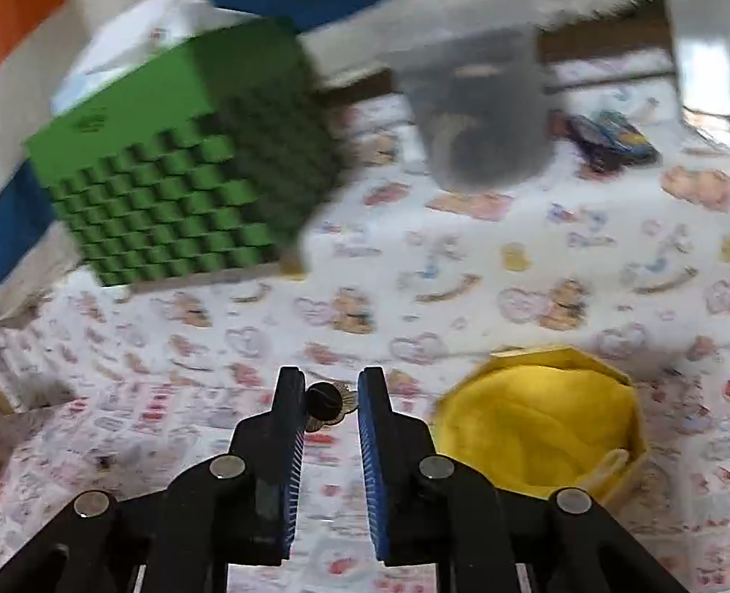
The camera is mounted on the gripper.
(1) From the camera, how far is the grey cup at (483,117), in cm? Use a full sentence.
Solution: The camera is separated from the grey cup at (483,117) by 21.6 cm.
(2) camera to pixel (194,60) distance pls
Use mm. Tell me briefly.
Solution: Pixel (194,60) appears at a camera distance of 183 mm.
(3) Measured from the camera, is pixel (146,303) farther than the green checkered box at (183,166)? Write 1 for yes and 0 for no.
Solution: 1
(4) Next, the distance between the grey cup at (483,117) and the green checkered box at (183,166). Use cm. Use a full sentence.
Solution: Measured point to point, the grey cup at (483,117) and the green checkered box at (183,166) are 16.3 cm apart.
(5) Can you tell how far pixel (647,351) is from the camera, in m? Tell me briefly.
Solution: In camera coordinates, pixel (647,351) has a depth of 0.245 m.
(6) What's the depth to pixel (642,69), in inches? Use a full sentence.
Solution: The estimated depth of pixel (642,69) from the camera is 9.7 in.
